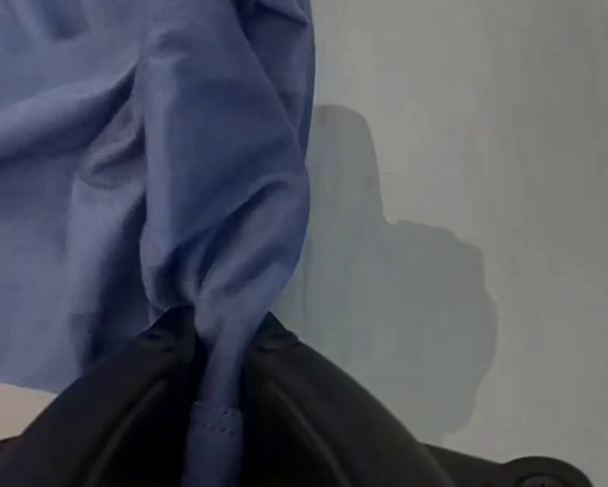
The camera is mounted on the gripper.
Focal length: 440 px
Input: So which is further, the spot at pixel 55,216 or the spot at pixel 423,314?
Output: the spot at pixel 423,314
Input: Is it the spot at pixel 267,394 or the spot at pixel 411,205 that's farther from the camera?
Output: the spot at pixel 411,205
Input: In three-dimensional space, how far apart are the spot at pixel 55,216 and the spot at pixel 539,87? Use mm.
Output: roughly 201 mm
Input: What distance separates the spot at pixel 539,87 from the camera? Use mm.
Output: roughly 170 mm
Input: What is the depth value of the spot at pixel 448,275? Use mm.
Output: roughly 164 mm
